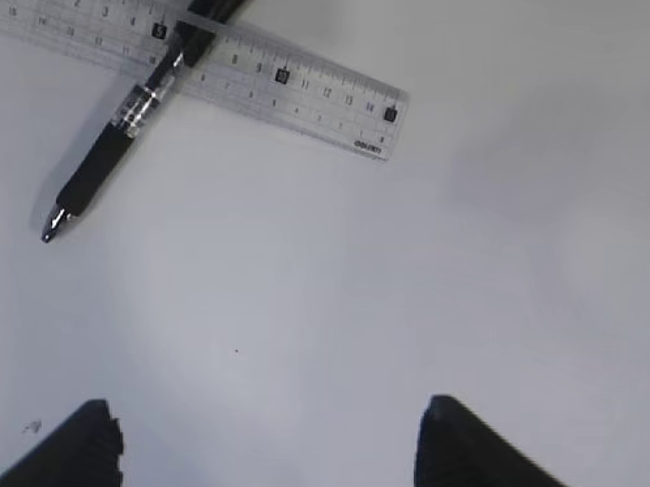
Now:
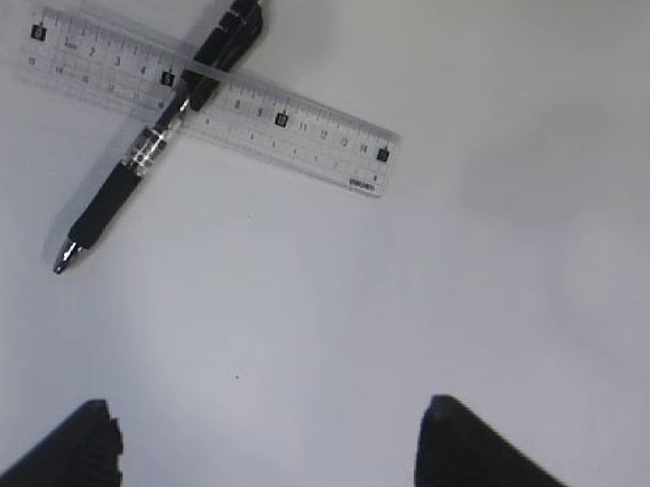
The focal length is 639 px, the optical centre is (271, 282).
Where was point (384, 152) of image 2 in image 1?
[391, 111]
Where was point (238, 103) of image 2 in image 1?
[235, 58]
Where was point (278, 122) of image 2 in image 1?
[279, 78]
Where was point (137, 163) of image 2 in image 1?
[128, 123]
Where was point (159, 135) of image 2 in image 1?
[152, 92]
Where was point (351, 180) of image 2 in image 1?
[357, 142]
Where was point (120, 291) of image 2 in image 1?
[113, 261]
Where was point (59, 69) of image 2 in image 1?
[42, 21]
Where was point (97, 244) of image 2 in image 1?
[87, 211]
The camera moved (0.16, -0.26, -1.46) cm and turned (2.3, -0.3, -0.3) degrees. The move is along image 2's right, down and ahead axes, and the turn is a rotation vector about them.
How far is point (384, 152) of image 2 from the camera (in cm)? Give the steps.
In image 1: (391, 111)
Lens distortion: small
Without the rotation = (391, 111) rotated by (-2.3, 0.3, 0.3) degrees = (394, 139)
Parallax in y = 139 - 152 = -13 px
Pixels from centre = 139 - 282 = -143 px
Depth = (focal length * move down - pixels from centre * move ahead) / parallax = (639 * (-0.26) - (-143) * (-1.46)) / (-13) = (-166.14 - 208.78) / (-13) = -374.92 / (-13) = 28.8 cm
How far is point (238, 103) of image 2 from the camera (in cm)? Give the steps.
In image 1: (235, 58)
Lens distortion: small
Without the rotation = (235, 58) rotated by (-2.3, 0.3, 0.3) degrees = (240, 86)
Parallax in y = 86 - 103 = -17 px
Pixels from centre = 86 - 282 = -196 px
Depth = (focal length * move down - pixels from centre * move ahead) / parallax = (639 * (-0.26) - (-196) * (-1.46)) / (-17) = (-166.14 - 286.16) / (-17) = -452.3 / (-17) = 26.6 cm
